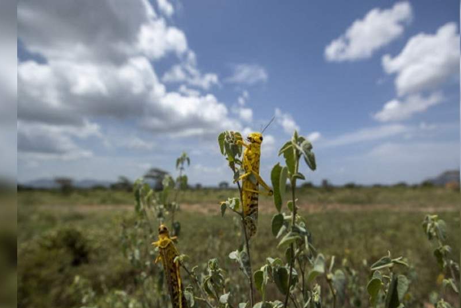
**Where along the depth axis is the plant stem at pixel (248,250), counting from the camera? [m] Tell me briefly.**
Its depth is about 0.22 m.

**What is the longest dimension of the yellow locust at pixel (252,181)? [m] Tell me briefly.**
close to 0.07 m

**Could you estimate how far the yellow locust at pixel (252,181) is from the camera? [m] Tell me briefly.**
0.22 m or so.

